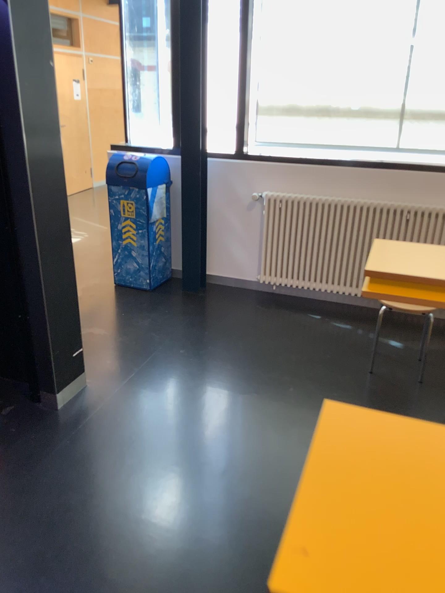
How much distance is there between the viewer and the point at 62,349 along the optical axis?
249cm

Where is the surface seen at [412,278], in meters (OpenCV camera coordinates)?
(0.76, -0.05, 1.96)

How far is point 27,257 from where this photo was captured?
228 cm

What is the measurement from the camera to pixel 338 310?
149 inches

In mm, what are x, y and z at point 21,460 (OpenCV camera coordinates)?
(-897, 765, 2191)

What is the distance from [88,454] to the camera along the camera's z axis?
7.36 feet

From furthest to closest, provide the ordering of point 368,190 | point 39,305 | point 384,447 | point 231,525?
point 368,190 → point 39,305 → point 231,525 → point 384,447

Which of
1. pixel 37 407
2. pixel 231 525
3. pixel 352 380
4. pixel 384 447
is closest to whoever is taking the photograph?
pixel 384 447

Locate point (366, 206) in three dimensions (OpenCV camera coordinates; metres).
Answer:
(1.06, -0.61, 3.59)

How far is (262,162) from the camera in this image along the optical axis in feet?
12.5

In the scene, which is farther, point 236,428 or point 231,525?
point 236,428

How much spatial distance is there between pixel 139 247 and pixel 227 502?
7.98 ft

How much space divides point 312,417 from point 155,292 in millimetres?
1961

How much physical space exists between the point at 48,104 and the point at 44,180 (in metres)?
0.33

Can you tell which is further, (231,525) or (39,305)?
(39,305)

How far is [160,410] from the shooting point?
8.46 feet

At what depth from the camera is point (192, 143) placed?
3.62 metres

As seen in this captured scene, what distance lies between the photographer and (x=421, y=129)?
11.3 feet

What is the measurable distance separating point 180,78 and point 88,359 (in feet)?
6.82

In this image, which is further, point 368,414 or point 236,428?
point 236,428

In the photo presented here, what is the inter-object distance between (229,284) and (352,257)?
1065 millimetres

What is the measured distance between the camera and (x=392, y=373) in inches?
117

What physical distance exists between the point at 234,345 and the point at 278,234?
1.09 meters
